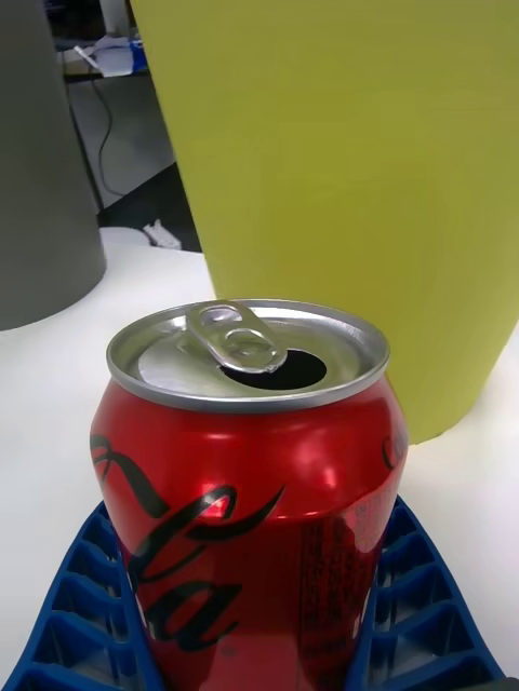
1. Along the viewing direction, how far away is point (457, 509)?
0.199 m
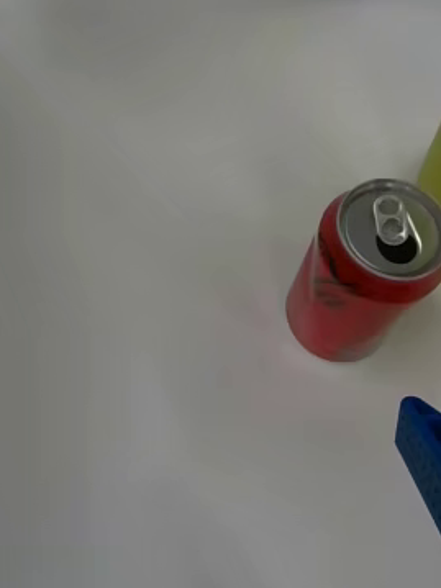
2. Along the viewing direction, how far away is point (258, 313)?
0.412 m
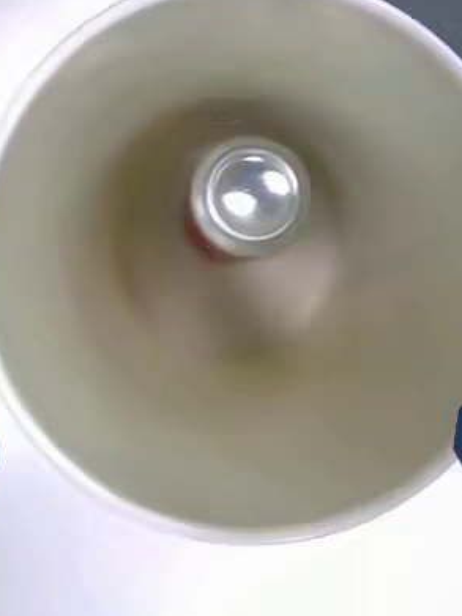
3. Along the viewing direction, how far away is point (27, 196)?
0.247 m
